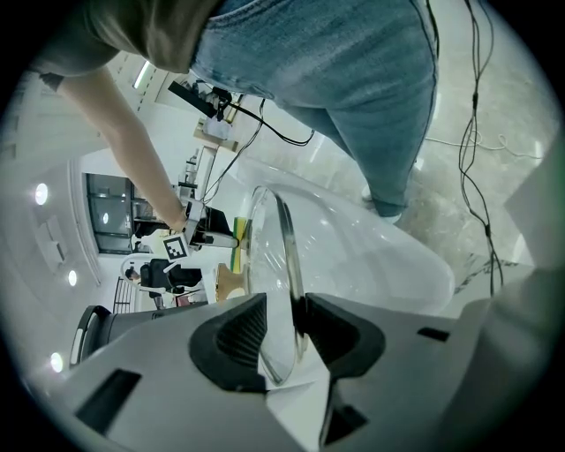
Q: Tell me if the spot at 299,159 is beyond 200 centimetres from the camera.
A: No.
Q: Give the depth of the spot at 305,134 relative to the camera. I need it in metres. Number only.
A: 1.110
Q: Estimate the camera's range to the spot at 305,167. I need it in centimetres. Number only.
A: 110.2
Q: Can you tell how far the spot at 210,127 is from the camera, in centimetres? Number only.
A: 218.9
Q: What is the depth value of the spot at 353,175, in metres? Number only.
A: 0.823
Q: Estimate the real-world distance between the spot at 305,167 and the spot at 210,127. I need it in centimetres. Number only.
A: 252.1
